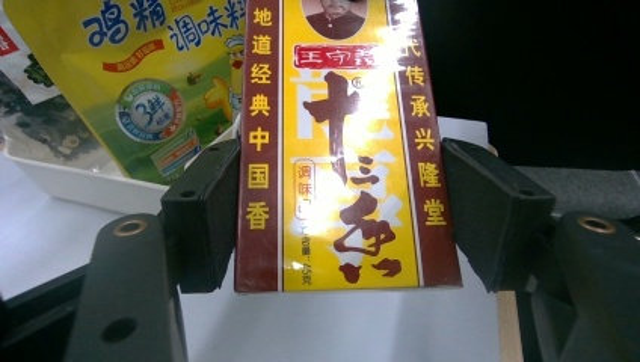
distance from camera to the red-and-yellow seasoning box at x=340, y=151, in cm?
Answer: The depth is 8.7 centimeters.
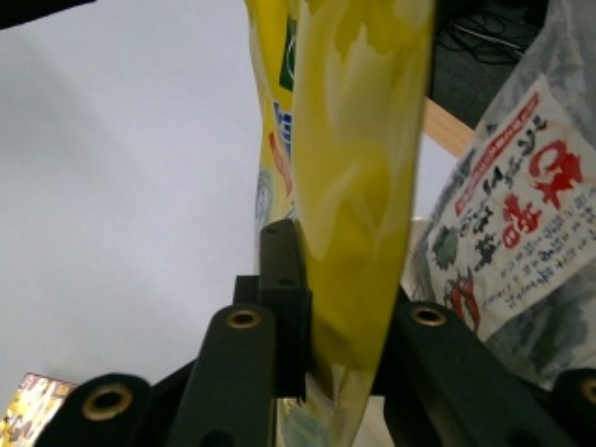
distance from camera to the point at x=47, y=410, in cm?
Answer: The depth is 25.8 centimeters.
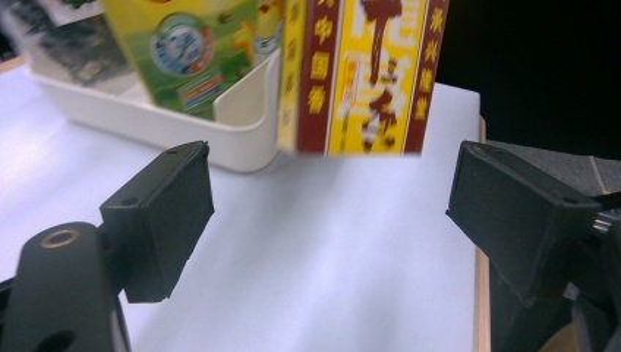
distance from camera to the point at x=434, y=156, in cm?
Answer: The depth is 28.1 centimeters.
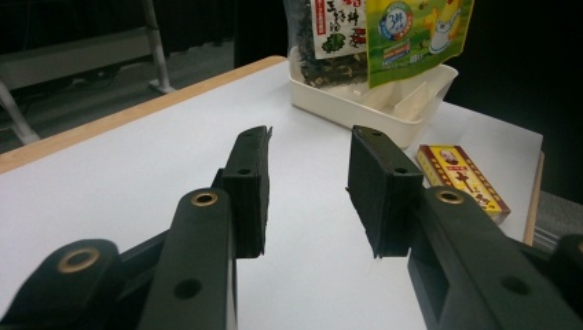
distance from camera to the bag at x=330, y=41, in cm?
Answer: The depth is 45.2 centimeters.
